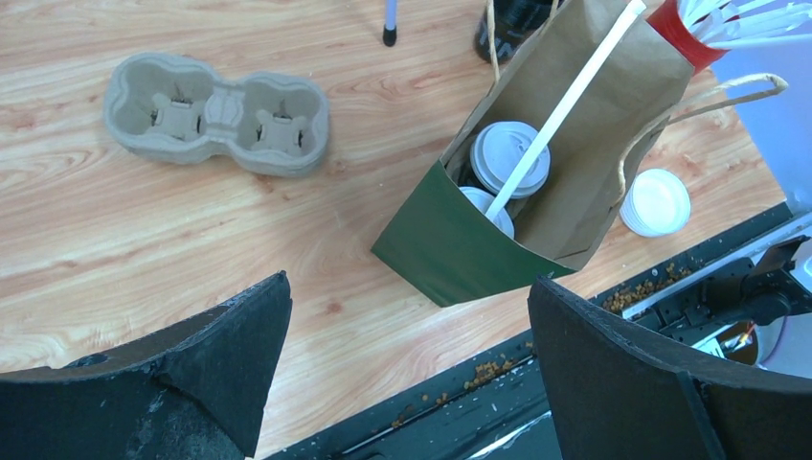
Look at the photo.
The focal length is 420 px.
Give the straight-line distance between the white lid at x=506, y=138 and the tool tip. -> 34.2 cm
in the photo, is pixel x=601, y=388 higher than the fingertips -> no
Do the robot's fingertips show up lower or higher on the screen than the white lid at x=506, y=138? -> lower
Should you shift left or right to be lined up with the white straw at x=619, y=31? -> right
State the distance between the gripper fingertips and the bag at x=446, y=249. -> 18.8 cm
